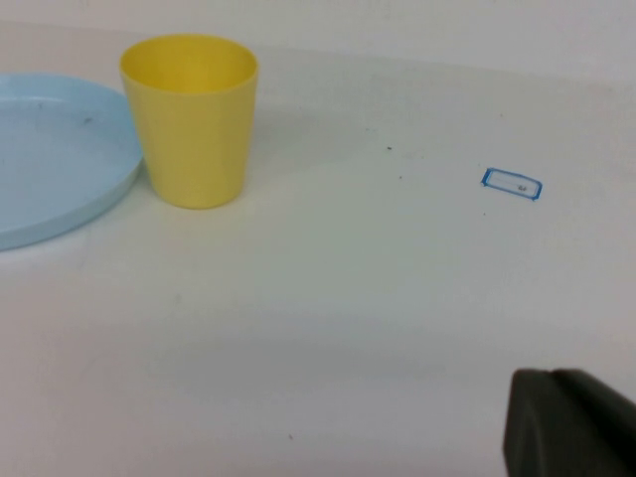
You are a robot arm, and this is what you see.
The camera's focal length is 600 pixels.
Find the distance between the cup at (191, 119) and the plate at (50, 160). I need it in mm.
Answer: It's about 134 mm.
the cup at (191, 119), width
I need it in mm.
Answer: 68 mm or so.
What depth does the camera see the plate at (50, 160) at? I need it in mm.
Answer: Estimated at 403 mm.
Please, the length of the cup at (191, 119)? I need it in mm.
Answer: It measures roughly 108 mm.
